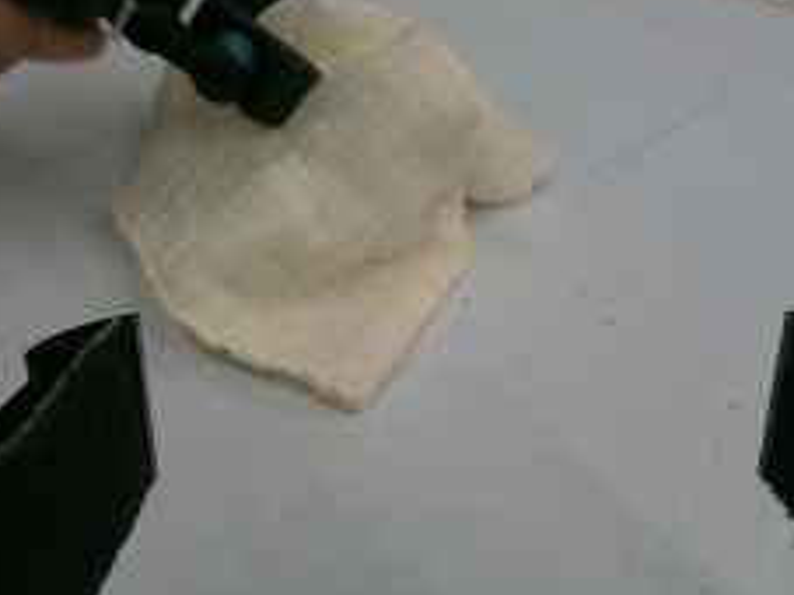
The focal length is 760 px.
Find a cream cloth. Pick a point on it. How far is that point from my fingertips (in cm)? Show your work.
Where the fingertips would meet: at (437, 369), depth ≈ 11.2 cm
Cream cloth: at (292, 225), depth ≈ 22.4 cm
Forward = object depth - fingertip depth = 22.4 - 11.2 = 11.2 cm
Right of the fingertips ≈ -3.4 cm
Down from the fingertips ≈ -3.5 cm
Straight-line distance = √(forward² + right² + down²) = √(11.2² + (-3.4)² + (-3.5)²) = 12.2 cm
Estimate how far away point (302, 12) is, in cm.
24.3
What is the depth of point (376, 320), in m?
0.23
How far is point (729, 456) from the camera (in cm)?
19.4
